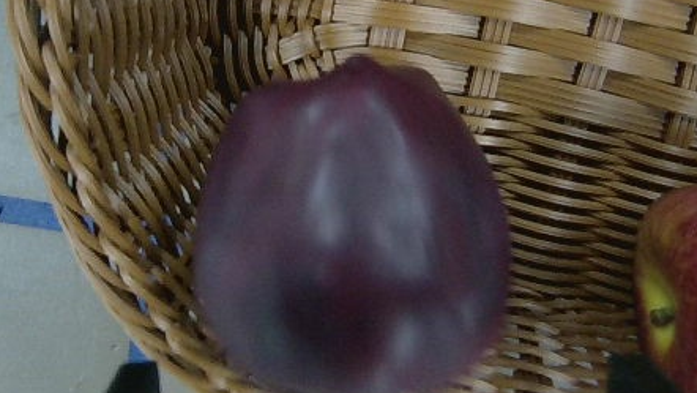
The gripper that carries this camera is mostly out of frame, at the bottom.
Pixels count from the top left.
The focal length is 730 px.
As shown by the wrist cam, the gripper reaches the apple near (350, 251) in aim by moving up.
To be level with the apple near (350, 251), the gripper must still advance 1.3 centimetres.
